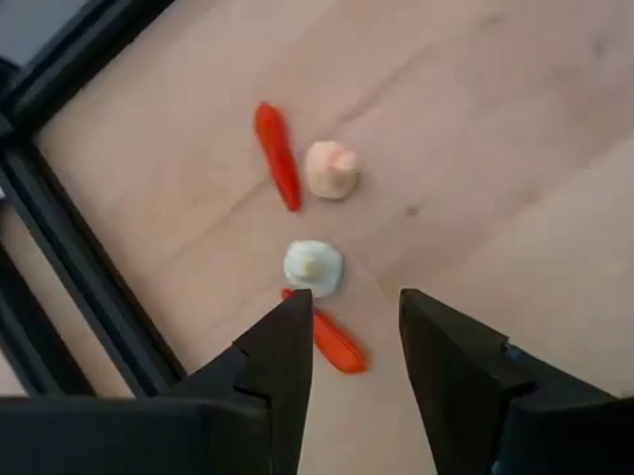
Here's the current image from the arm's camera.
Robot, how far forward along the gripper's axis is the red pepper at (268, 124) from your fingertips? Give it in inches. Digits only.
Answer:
4.9
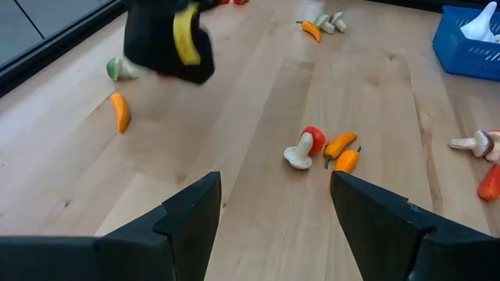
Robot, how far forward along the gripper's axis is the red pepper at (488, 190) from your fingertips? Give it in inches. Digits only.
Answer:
4.6
